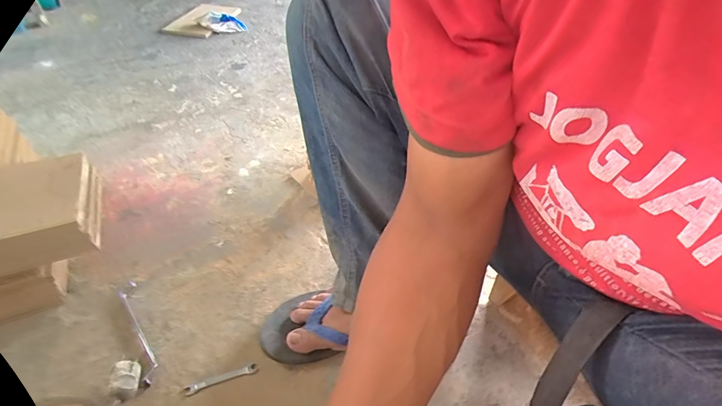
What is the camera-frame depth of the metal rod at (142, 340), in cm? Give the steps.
Edges: (127, 282), (151, 384)
Real size across the line of sight: about 15.7 cm
Size in pixels = sqrt((151 - 127)^2 + (384 - 282)^2) = 105 px
Focal length: about 380 px
Distance = focal length * real size / size in pixels = 380 * 15.7 / 105 = 56.8 cm
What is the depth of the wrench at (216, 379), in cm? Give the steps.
Edges: (184, 392), (257, 366)
Real size across the line of sight: about 10.7 cm
Size in pixels = sqrt((257 - 184)^2 + (392 - 366)^2) = 77 px
Distance = focal length * real size / size in pixels = 380 * 10.7 / 77 = 52.8 cm
